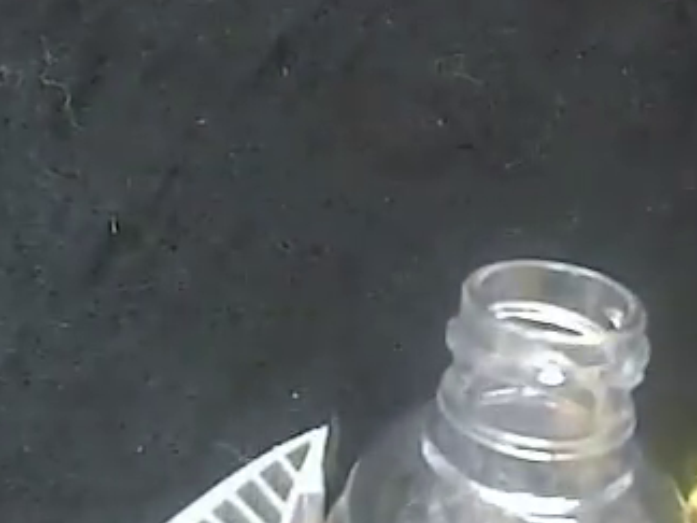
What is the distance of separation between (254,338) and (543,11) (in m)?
0.078

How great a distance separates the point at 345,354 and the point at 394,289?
0.015 m

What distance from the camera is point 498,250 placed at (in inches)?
6.93

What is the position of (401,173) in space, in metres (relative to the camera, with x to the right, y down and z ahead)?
(0.010, -0.016, 0.177)

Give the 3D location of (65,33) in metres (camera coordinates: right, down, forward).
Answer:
(-0.049, -0.040, 0.182)

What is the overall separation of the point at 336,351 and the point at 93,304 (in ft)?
0.146

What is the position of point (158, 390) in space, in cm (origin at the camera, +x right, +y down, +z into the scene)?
(-3.5, 2.4, 18.3)

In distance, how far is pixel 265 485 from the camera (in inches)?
4.72

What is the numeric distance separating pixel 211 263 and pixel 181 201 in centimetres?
1.2

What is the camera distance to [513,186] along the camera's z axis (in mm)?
176

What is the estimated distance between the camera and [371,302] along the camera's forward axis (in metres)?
0.179

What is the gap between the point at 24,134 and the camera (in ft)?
0.601

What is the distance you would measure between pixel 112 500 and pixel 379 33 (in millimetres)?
98

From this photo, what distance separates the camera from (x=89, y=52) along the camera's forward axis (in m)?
0.182

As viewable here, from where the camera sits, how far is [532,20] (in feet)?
0.572

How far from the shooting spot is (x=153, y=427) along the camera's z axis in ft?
0.601

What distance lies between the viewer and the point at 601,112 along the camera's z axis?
6.84 inches

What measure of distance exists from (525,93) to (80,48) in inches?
3.11
